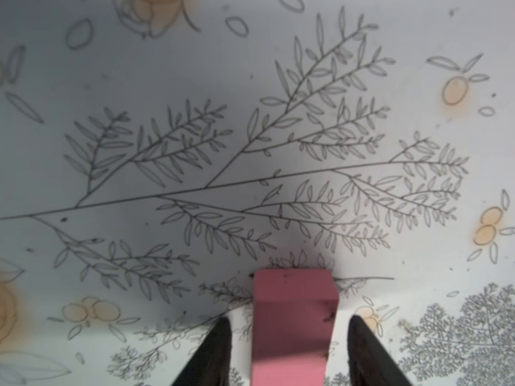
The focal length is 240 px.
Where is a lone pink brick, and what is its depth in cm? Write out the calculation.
Position in the image: (290, 348)
Edge pixels: (252, 337), (330, 339)
Span in pixels = sqrt((330 - 252)**2 + (339 - 337)**2) = 78 px
Actual span ~ 2.8 cm
Depth = focal length * actual span / span in pixels = 240 * 2.8 / 78 = 8.6 cm
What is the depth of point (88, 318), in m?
0.09
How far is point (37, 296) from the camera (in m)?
0.09
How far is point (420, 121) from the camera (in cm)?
8.0
